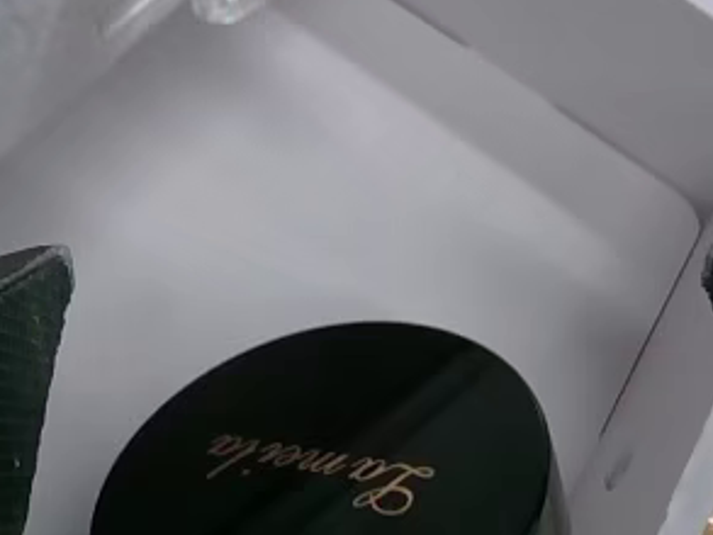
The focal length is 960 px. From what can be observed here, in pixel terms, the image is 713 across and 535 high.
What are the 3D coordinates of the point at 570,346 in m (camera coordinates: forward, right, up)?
(0.170, 0.037, -0.013)

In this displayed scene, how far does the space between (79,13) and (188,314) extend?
6.8 cm

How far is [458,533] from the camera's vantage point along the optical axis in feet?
0.281

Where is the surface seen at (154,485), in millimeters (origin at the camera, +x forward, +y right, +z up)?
(98, -21, -22)

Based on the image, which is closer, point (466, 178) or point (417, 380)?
point (417, 380)

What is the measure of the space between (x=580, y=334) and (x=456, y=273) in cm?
2.4

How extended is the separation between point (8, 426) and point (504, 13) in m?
0.127

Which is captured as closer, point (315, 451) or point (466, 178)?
point (315, 451)

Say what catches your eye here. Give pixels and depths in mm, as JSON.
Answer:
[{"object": "black compact", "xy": [329, 533], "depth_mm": 88}]

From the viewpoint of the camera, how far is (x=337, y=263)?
0.550 feet

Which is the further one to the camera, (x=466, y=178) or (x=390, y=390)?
(x=466, y=178)

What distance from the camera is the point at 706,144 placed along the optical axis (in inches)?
6.77

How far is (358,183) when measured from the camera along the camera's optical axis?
17.4 centimetres

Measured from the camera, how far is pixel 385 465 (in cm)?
9.4

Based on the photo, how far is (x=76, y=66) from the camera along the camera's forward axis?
0.107m

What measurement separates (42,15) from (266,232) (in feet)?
0.254

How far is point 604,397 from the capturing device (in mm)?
167

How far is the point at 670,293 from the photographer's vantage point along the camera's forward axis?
0.583 ft
